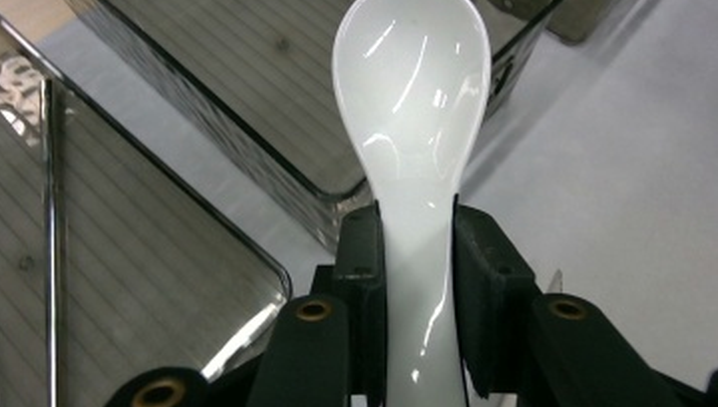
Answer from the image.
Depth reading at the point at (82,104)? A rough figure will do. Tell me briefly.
Roughly 0.26 m.

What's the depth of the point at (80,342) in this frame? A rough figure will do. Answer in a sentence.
The point at (80,342) sits about 0.21 m away.

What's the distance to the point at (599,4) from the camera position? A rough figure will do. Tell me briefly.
0.25 m from the camera.

